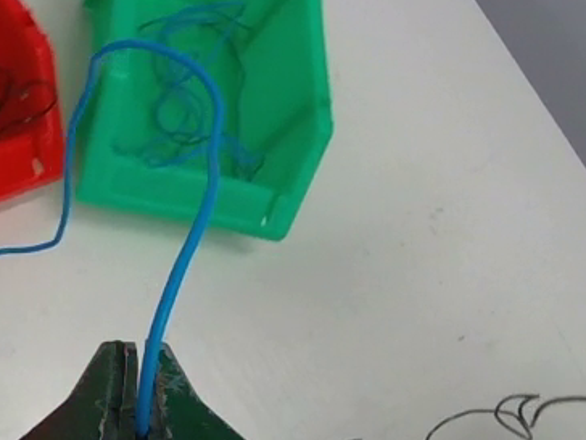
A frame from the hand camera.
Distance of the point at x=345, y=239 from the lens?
Estimated at 45.5cm.

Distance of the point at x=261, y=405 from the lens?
Estimated at 37.5cm.

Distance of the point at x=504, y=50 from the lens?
Estimated at 63.4cm.

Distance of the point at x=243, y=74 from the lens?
Estimated at 45.4cm.

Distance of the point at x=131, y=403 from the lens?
Estimated at 10.1cm.

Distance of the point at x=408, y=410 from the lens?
Estimated at 42.7cm.

